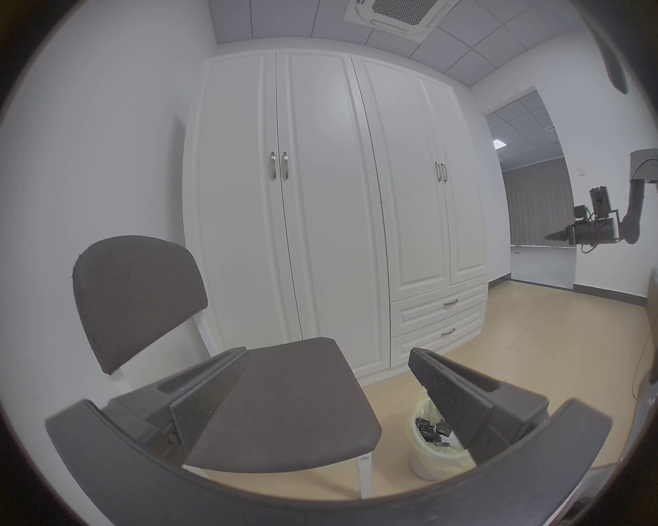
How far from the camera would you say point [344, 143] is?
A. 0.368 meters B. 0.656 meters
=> B
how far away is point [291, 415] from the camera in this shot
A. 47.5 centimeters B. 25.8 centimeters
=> B
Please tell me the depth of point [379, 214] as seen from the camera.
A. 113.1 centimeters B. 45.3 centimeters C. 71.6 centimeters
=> C
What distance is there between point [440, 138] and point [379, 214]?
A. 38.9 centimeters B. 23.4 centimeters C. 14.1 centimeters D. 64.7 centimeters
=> D
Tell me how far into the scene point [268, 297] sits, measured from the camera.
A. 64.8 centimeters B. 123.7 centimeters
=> A
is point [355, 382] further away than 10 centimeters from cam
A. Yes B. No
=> A
